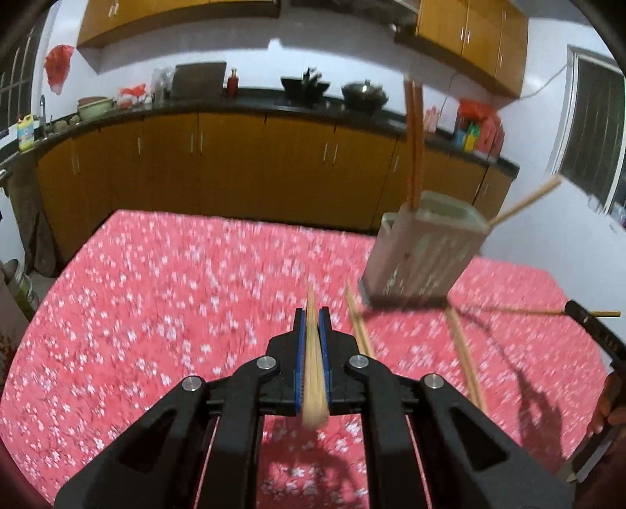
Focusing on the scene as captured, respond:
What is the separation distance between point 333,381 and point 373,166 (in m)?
1.43

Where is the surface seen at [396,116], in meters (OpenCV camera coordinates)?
(0.674, -1.100, 1.626)

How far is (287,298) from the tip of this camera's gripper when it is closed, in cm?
16.6

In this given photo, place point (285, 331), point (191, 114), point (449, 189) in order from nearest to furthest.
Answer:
point (285, 331)
point (191, 114)
point (449, 189)

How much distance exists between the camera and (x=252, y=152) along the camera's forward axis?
1.22 m

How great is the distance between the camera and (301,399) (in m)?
0.07

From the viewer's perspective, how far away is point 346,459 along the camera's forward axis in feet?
0.49

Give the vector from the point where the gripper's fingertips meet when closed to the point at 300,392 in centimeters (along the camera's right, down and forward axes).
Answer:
(-0.3, 0.9, -6.4)

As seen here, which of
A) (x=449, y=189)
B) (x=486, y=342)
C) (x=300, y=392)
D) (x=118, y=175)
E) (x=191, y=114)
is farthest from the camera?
(x=449, y=189)

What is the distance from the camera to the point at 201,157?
3.926ft

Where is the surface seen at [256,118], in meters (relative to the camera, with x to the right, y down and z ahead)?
(-0.295, -0.716, 1.107)

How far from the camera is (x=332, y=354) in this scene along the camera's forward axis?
0.262ft

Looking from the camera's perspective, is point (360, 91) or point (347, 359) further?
point (360, 91)

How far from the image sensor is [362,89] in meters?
1.23

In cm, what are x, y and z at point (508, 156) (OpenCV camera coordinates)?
(168.9, -84.3, 143.4)

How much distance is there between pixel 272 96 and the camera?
1.47 metres

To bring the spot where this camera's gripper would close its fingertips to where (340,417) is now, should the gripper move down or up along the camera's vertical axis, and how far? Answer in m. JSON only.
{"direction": "down", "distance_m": 0.116}

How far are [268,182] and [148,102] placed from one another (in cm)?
124.9

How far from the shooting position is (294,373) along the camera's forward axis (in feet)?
0.23

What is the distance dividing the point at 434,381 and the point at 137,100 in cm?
217.0

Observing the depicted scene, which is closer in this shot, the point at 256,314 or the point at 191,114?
the point at 256,314

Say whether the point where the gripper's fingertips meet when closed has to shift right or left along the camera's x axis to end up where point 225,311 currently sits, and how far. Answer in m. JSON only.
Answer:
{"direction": "left", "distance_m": 0.099}

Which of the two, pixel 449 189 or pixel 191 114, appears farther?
pixel 449 189

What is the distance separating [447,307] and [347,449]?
257 mm

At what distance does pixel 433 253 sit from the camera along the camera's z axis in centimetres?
25.1

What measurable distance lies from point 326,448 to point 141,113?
161.1 cm

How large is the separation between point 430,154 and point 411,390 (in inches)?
62.14
